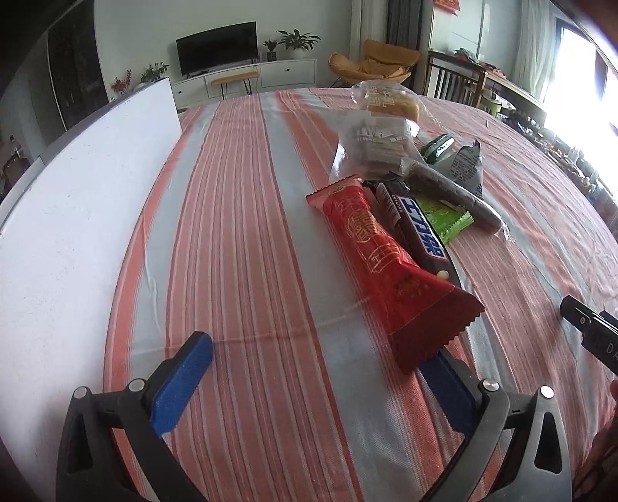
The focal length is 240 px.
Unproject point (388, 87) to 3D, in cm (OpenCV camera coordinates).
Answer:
(10.5, -24.6, 24.9)

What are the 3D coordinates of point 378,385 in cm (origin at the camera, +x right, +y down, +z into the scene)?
(3.1, 5.7, 9.8)

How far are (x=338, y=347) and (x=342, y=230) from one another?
0.215 ft

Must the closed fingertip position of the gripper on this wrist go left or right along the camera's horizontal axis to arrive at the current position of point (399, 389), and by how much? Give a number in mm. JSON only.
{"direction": "right", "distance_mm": 41}

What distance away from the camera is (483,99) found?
113.2 cm

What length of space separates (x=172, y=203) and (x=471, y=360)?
0.249 metres

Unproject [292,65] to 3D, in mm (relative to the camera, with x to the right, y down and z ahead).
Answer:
(-220, -2142, 1871)

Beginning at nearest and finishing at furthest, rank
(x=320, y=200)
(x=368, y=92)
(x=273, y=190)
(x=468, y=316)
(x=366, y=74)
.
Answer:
(x=468, y=316)
(x=320, y=200)
(x=273, y=190)
(x=368, y=92)
(x=366, y=74)

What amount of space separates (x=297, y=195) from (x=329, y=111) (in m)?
0.223

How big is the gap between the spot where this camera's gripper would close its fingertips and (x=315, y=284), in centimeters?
2.4

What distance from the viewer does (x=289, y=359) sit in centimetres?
10.7

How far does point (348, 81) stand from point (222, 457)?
2124 millimetres

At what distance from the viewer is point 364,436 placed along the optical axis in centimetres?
8.4

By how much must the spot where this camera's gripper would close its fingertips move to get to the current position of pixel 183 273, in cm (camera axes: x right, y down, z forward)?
(-8.2, -2.9, 0.5)

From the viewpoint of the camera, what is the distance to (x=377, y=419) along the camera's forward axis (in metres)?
0.089

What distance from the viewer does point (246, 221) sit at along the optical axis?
0.161 m

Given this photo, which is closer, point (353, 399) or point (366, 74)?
point (353, 399)

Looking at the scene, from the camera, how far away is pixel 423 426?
84 mm

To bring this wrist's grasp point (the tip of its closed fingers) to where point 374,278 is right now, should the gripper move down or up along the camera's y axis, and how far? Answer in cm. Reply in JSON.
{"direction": "up", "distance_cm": 2.9}

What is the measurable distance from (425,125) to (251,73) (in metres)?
2.442

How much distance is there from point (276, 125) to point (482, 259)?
0.278 metres

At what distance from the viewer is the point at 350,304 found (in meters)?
0.124

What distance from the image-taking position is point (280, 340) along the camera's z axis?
4.42 inches

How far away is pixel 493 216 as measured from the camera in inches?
5.96

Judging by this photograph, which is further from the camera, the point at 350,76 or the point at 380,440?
the point at 350,76

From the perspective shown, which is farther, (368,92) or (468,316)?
(368,92)

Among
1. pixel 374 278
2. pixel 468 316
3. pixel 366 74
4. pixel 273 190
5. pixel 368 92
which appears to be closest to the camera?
pixel 468 316
